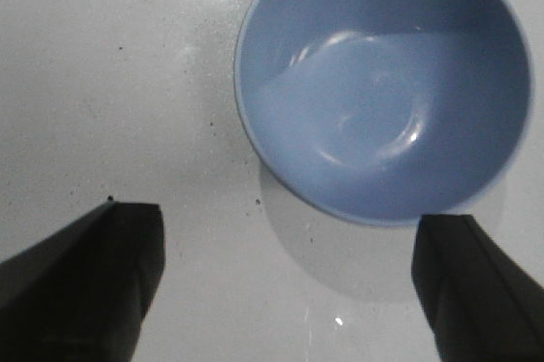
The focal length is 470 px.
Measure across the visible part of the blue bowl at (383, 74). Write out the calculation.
Actual size: about 13.4 cm
Edges: (243, 124), (520, 32)
Apparent size = sqrt((520 - 243)^2 + (124 - 32)^2) = 292 px
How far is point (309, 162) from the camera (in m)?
0.255
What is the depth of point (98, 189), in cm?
25.5
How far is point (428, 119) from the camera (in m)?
0.260
